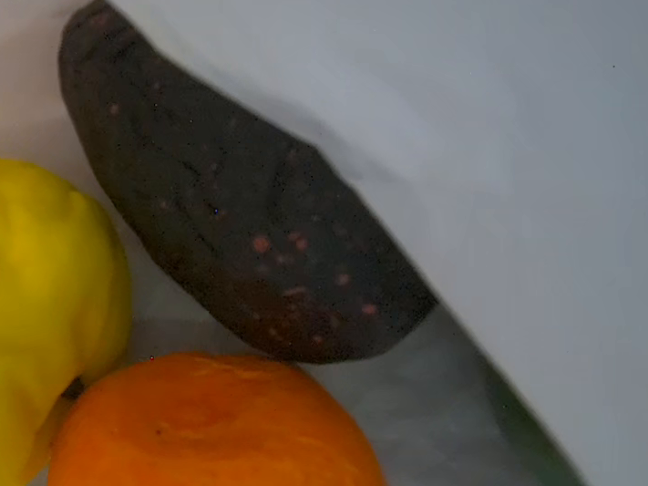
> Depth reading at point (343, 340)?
4.7 inches.
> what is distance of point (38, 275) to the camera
4.1 inches.
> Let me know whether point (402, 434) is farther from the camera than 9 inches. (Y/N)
N.
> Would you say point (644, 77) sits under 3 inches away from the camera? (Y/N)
N.
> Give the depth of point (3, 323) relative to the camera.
4.0 inches.
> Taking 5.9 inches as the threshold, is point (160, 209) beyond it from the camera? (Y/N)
N.
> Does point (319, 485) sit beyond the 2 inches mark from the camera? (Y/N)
Y.
